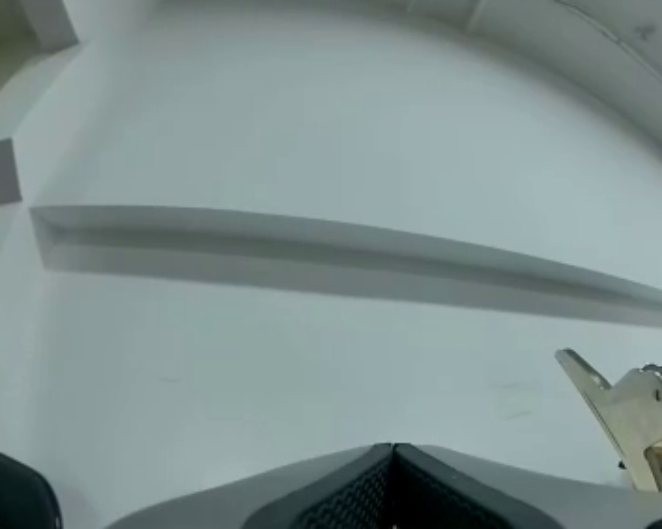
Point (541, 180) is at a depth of 95.0 cm.
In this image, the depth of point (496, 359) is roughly 81.6 cm.
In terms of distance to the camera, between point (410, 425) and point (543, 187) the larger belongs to point (543, 187).
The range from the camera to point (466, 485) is 6.1 cm.
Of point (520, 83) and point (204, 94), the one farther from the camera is point (520, 83).
